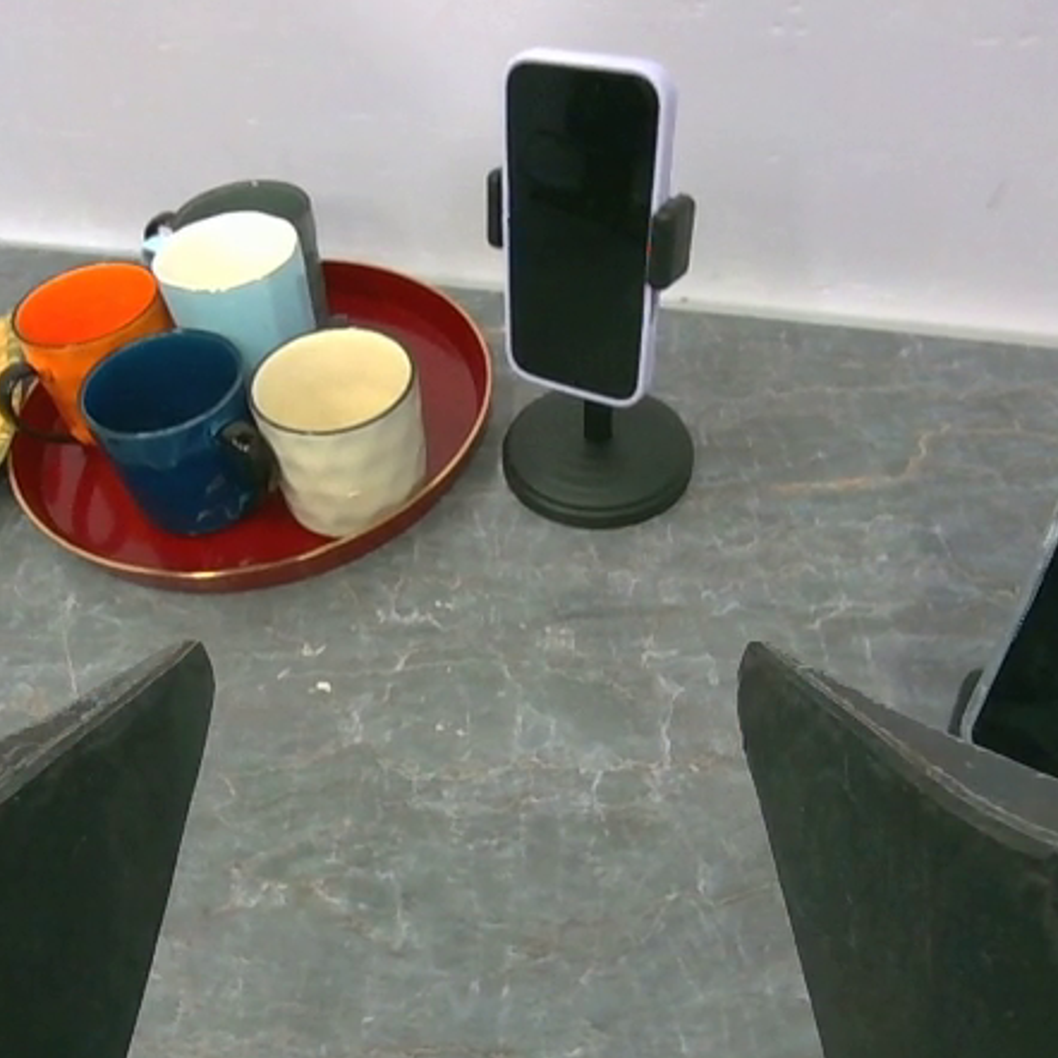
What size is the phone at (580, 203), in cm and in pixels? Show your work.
Actual size ≈ 15.0 cm
Edge pixels: (564, 391), (594, 55)
Size in pixels = √((594 - 564)² + (391 - 55)²) = 337 px
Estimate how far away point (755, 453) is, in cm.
55.7
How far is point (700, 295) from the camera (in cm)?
68.1
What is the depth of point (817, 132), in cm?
58.4
